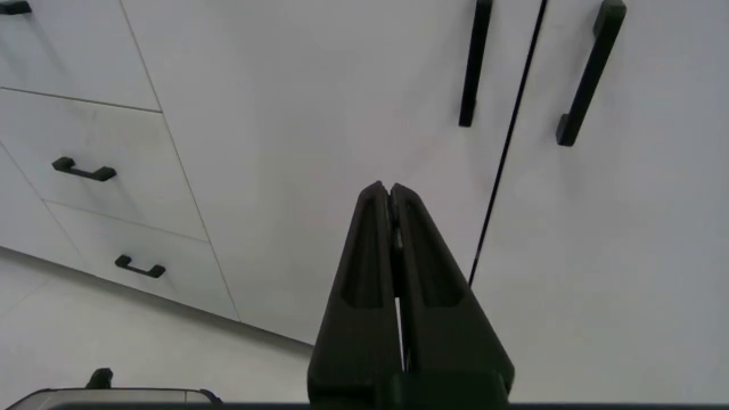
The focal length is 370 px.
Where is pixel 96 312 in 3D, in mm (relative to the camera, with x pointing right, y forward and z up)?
(-604, 838, -234)

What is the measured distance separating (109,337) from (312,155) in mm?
710

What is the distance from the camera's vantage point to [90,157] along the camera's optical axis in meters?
0.539

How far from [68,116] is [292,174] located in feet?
1.093

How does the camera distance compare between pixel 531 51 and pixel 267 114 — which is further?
pixel 267 114

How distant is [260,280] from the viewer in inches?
23.29

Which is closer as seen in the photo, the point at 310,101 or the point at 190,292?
the point at 310,101

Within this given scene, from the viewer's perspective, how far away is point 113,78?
423 millimetres

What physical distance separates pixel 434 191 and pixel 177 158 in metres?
0.326

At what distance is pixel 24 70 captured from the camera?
470 millimetres

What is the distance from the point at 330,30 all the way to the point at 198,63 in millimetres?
150

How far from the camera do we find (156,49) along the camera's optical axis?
14.83 inches

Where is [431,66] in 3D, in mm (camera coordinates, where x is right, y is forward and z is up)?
(55, 305, 116)

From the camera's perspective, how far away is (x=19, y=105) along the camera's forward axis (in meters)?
0.521

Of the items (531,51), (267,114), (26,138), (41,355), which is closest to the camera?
(531,51)

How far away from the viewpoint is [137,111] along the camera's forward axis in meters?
0.444

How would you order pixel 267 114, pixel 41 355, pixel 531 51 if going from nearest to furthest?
pixel 531 51
pixel 267 114
pixel 41 355

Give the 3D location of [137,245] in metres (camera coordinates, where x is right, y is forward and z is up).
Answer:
(-0.399, 0.655, -0.065)

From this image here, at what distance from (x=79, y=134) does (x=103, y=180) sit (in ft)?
0.224

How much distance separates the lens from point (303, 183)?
431 millimetres

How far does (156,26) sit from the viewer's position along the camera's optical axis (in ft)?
1.177

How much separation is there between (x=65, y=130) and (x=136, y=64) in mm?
215

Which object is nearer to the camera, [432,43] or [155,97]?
[432,43]
